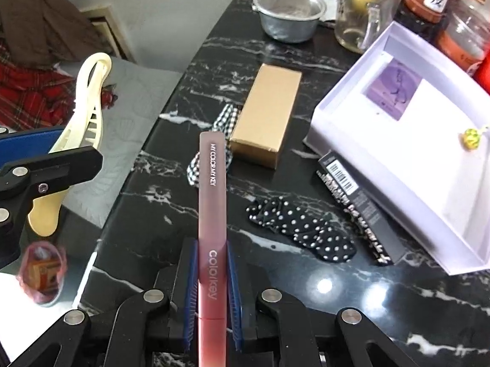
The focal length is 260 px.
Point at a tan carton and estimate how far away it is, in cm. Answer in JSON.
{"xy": [267, 115], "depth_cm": 23.0}
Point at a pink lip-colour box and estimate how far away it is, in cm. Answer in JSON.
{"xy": [212, 247], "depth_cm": 11.3}
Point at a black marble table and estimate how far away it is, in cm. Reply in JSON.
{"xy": [345, 290], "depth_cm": 19.3}
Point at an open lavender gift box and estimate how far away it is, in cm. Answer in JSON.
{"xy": [409, 149], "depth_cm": 22.8}
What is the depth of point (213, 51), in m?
0.329
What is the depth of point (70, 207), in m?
0.611
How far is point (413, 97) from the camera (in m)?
0.251
